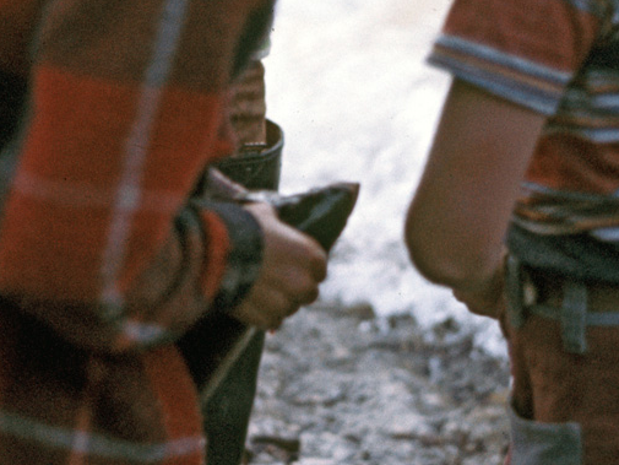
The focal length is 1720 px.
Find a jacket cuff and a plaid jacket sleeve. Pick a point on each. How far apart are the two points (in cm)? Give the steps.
Jacket cuff: at (235, 253), depth ≈ 143.6 cm
Plaid jacket sleeve: at (135, 119), depth ≈ 129.6 cm
Offset across the image ≈ 11.6 cm
Depth offset = 143.6 - 129.6 = 14.0 cm
Distance = √(offset across the image² + depth offset²) = √(11.6² + 14.0²) = 18.2 cm
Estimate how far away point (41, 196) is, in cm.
129.8
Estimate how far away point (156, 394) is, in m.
1.468
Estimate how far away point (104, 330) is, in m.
1.367
